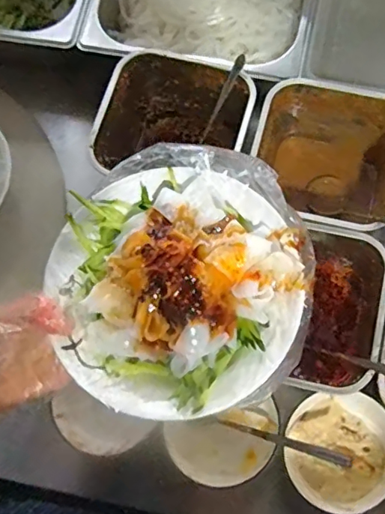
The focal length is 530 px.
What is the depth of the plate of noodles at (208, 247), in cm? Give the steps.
Edge pixels: (179, 143), (179, 420)
Real span ≈ 19.8 cm
Span in the image = 420 - 143 = 277 px
Distance = focal length · real span / span in the image = 530 · 19.8 / 277 = 37.9 cm
